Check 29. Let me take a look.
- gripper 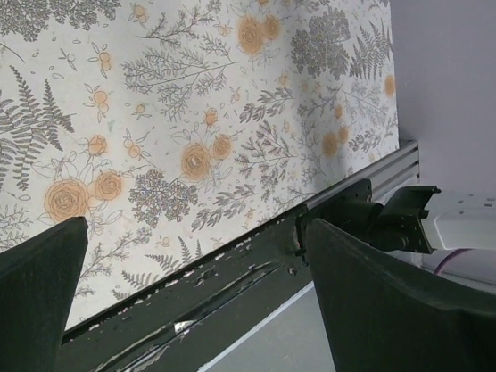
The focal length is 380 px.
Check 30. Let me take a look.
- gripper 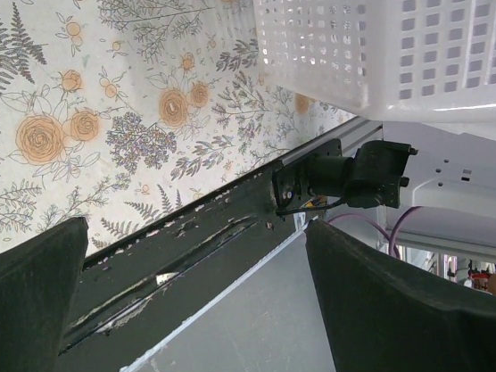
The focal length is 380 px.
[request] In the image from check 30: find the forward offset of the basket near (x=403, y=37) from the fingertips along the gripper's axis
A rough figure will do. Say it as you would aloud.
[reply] Thirteen centimetres.
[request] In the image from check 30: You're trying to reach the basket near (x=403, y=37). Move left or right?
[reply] Right.
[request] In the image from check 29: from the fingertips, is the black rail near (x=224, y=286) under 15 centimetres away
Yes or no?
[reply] No.
